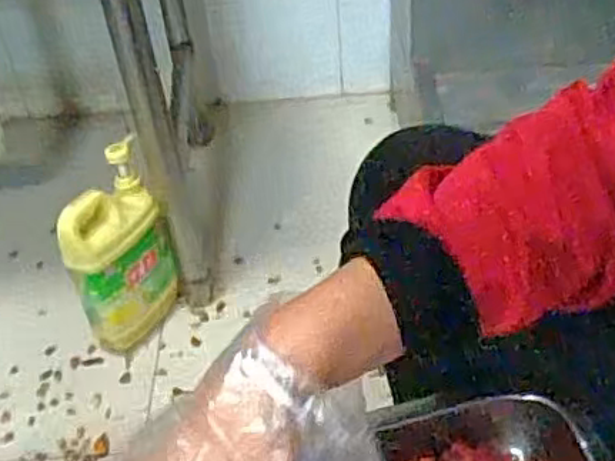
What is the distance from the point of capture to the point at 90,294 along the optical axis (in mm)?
985

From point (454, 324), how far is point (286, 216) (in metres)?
0.94

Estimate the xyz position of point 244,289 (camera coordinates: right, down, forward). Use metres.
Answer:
(-0.088, 0.082, 1.118)

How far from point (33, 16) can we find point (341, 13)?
1.756ft

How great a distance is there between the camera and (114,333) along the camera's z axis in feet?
3.30

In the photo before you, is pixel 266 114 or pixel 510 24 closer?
pixel 510 24

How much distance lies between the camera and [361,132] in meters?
1.43

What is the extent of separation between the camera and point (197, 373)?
1025mm

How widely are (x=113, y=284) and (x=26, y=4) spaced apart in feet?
1.93

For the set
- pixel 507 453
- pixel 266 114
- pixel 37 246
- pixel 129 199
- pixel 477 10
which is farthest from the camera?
pixel 266 114

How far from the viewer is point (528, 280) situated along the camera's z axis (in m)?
0.38

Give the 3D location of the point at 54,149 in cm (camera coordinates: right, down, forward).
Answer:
(-43.6, -14.0, 138.8)

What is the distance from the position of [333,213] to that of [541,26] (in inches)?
18.03

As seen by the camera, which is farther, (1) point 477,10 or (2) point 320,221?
(2) point 320,221

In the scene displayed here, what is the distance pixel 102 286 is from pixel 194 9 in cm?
59.2

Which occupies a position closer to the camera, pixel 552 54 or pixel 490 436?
pixel 490 436

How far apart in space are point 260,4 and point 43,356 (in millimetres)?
712

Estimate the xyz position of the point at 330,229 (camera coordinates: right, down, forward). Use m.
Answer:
(0.039, -0.002, 1.346)

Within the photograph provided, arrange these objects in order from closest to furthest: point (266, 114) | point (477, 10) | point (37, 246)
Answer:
point (477, 10), point (37, 246), point (266, 114)

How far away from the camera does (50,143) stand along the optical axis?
139.1 centimetres

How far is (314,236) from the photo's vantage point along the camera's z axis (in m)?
1.33

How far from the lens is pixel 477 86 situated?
112.5cm

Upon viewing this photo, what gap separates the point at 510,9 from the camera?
1.08m
